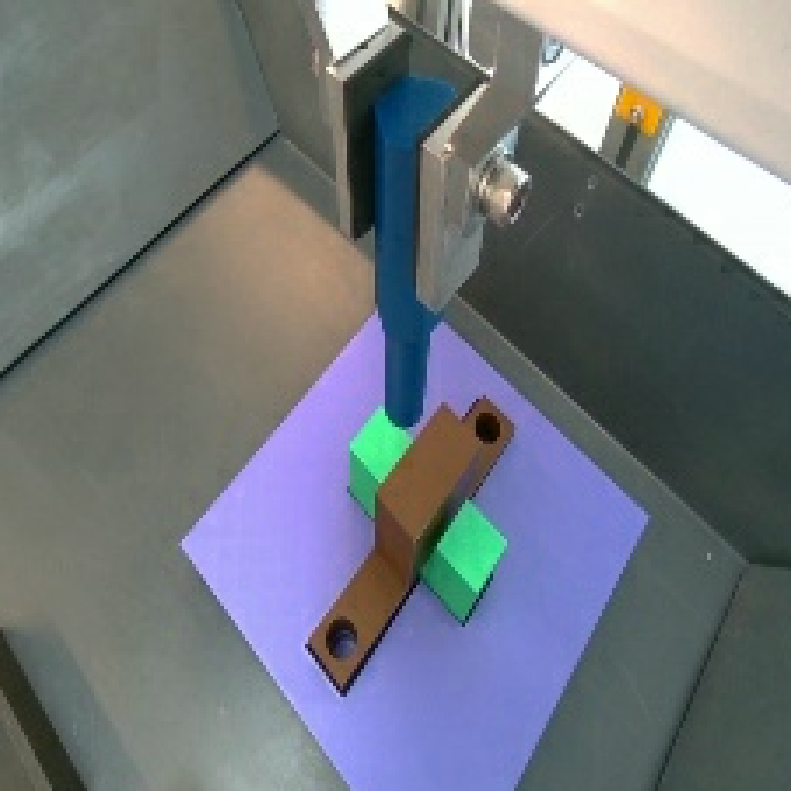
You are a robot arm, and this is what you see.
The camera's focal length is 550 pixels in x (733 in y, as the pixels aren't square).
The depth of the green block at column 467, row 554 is 31.1cm.
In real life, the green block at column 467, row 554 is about 5.3cm long.
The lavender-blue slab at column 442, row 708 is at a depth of 32.8cm.
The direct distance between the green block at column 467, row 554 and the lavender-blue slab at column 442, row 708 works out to 7.8cm.
